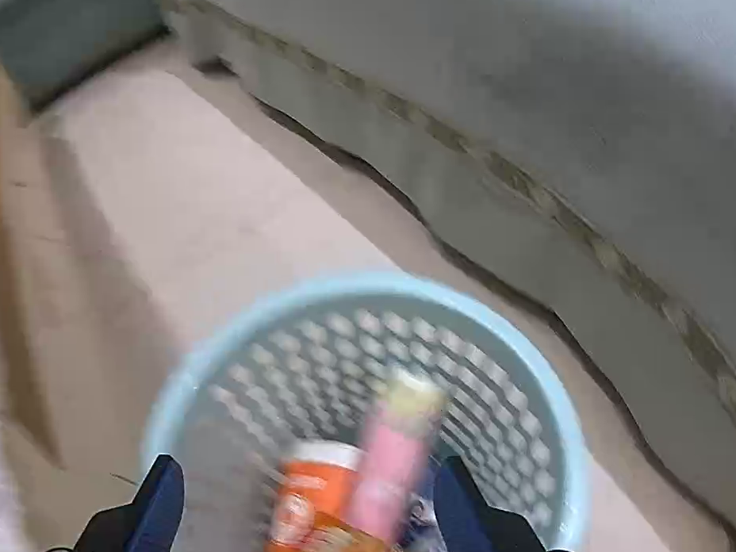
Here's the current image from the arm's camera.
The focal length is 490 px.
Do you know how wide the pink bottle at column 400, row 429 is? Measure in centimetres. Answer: About 5 centimetres across.
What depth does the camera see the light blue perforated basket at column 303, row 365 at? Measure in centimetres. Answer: Roughly 38 centimetres.
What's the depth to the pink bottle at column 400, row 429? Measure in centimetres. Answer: Looks like 37 centimetres.
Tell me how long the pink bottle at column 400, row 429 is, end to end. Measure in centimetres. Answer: around 13 centimetres
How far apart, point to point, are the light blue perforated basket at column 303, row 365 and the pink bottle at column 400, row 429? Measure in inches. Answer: They're about 4 inches apart.
